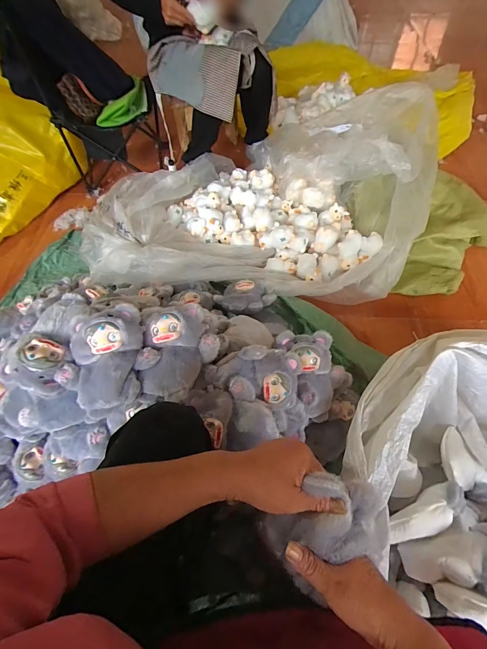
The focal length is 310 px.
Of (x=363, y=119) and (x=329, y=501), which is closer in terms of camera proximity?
(x=329, y=501)

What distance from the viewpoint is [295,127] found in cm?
116.5

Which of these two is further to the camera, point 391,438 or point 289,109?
point 289,109

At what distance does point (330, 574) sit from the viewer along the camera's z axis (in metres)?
0.294

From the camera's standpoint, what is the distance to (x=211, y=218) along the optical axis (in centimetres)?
102.7

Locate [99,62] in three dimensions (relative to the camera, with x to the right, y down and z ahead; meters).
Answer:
(-0.491, -0.893, 1.043)

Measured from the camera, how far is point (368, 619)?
0.275m

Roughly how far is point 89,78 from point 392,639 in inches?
60.29

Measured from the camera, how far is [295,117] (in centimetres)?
145.8

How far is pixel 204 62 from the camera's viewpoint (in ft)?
2.933

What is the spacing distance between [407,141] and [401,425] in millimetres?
937

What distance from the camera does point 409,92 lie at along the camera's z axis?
1.085 meters

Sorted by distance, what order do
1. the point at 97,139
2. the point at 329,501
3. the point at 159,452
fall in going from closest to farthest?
the point at 329,501
the point at 159,452
the point at 97,139

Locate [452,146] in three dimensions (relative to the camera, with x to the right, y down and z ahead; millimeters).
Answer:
(931, -795, 1365)

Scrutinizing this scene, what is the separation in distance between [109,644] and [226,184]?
121.6 cm

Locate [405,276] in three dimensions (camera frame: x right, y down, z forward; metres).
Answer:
(0.523, -0.156, 0.989)

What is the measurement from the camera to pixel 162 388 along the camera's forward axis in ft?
1.731

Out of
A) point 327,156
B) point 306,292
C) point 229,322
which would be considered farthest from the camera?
point 327,156

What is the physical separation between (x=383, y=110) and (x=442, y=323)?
792 millimetres

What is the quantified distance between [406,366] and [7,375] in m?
0.764

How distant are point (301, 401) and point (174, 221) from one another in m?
0.793

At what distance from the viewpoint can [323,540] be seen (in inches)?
12.03

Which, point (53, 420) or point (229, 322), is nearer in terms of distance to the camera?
point (53, 420)
